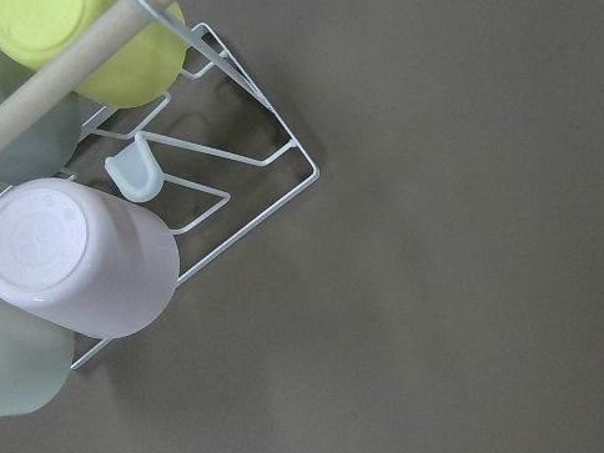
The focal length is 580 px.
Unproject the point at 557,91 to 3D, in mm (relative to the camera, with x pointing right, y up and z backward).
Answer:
(160, 84, -358)

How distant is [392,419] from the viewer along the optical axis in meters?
0.373

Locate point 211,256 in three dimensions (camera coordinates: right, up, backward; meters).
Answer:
(-0.061, -0.020, -0.393)

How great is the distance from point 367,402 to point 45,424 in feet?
0.755

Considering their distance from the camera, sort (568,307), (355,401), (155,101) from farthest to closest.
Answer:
(155,101) > (355,401) > (568,307)

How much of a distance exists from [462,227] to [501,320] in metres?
0.062

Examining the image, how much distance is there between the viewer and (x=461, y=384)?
1.198 feet

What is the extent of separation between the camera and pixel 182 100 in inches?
15.89

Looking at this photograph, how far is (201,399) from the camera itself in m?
0.398

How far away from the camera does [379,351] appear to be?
1.232 feet

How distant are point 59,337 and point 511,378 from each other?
0.870 ft

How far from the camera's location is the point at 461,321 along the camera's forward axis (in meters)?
0.366

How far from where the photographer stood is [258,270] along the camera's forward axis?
1.287 ft

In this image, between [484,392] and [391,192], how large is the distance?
0.455ft

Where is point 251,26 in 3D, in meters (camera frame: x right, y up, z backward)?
(-0.035, 0.137, -0.397)

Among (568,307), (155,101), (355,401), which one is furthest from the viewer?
(155,101)

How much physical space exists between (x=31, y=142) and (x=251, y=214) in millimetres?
146

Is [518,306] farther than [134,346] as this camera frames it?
No

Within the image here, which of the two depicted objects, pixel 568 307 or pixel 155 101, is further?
pixel 155 101

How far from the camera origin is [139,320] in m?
0.298

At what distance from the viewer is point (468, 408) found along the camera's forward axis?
364 millimetres

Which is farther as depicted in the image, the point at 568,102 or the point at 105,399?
the point at 105,399

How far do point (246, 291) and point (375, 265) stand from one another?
0.088 m
